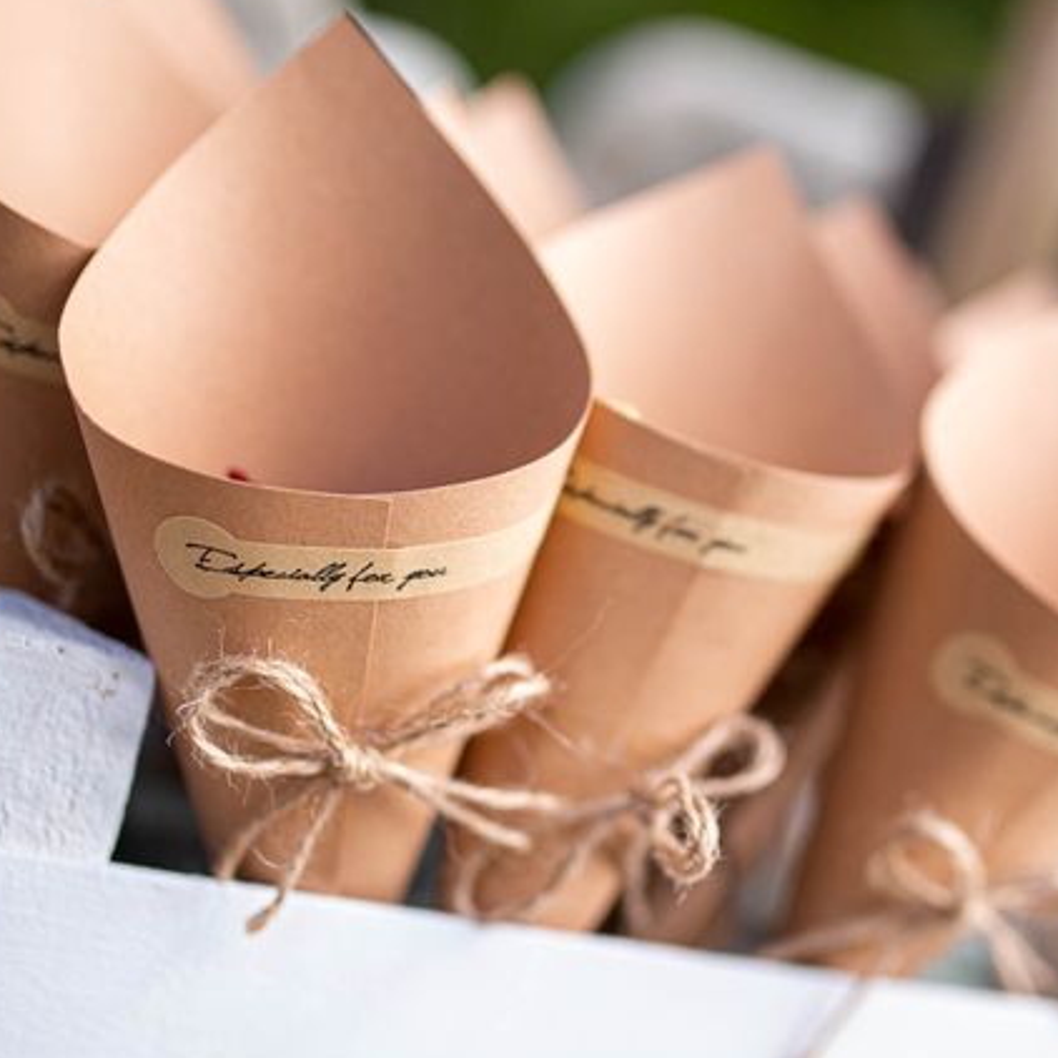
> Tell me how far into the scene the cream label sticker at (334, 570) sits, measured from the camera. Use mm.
Close to 419 mm.
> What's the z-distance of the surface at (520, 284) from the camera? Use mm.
Close to 454 mm.
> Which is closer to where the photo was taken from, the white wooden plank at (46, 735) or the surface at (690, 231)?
The closer one is the white wooden plank at (46, 735).
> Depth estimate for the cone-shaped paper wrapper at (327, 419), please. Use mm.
Somewhere near 462 mm.
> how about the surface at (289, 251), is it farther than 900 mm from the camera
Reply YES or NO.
NO.
